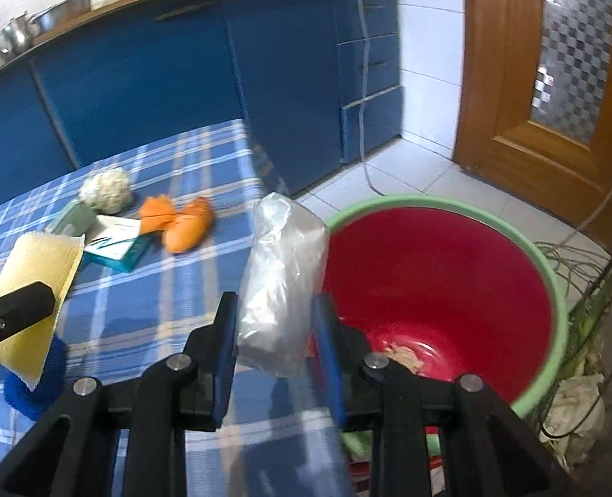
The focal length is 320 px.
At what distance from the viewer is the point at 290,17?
0.71 meters

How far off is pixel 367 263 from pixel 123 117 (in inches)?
24.52

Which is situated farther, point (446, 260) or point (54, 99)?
point (54, 99)

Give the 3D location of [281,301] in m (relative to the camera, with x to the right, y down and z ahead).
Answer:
(-0.008, 0.019, 0.108)

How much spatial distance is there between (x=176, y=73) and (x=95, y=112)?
0.21 m

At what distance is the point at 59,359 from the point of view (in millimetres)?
190

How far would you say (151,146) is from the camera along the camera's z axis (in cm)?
42.5

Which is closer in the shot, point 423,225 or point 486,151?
point 423,225

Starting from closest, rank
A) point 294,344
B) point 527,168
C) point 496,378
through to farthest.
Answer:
point 294,344
point 496,378
point 527,168

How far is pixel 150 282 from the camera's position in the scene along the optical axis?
24.3cm

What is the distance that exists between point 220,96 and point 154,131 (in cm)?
19.9

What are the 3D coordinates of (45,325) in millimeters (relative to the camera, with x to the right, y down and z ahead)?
(-129, 43, 116)

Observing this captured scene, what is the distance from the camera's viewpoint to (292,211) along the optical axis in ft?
0.43

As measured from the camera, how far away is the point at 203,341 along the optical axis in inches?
3.42

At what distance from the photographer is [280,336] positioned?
103mm

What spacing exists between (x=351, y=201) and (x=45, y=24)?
3.887 ft

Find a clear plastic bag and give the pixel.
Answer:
(285, 282)

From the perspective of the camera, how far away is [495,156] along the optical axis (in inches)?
39.95
